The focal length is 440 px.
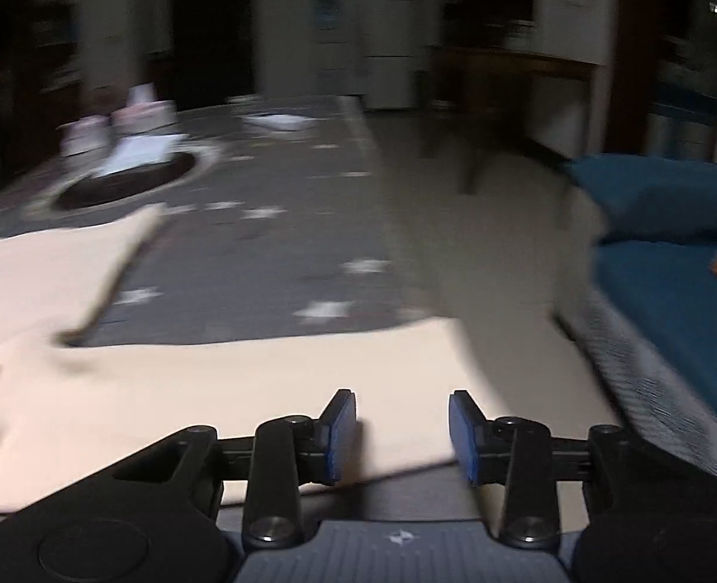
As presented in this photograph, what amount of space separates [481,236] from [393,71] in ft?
10.31

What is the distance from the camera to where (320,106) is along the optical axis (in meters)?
0.89

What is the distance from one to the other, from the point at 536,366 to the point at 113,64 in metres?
4.37

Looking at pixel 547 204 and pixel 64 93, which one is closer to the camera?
pixel 547 204

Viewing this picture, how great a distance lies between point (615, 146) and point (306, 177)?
224.8 cm

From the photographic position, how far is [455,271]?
5.397ft

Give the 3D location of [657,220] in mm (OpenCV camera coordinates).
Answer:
(749, -184, 914)

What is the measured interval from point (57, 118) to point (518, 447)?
4.41 meters

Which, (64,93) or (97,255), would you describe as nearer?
(97,255)

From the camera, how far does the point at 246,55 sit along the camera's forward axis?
4299 millimetres

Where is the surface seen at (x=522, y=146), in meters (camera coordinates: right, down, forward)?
(1.206, -1.088, 2.998)

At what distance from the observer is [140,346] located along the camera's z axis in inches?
8.56

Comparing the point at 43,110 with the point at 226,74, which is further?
the point at 226,74

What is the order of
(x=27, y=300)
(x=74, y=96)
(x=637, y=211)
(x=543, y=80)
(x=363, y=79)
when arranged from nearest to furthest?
(x=27, y=300) → (x=637, y=211) → (x=543, y=80) → (x=74, y=96) → (x=363, y=79)

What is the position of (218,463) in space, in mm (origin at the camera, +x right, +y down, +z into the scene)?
(-30, 36, 85)

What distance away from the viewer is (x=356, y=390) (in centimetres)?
18.7

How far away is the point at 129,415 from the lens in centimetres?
17.6

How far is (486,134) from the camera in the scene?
339.3 cm

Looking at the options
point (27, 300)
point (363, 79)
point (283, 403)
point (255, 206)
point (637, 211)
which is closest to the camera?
point (283, 403)

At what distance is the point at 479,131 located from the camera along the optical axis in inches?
85.00

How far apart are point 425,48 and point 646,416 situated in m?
4.56

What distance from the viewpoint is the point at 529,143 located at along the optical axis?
287.4cm

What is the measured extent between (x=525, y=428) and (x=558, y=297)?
50.57 inches
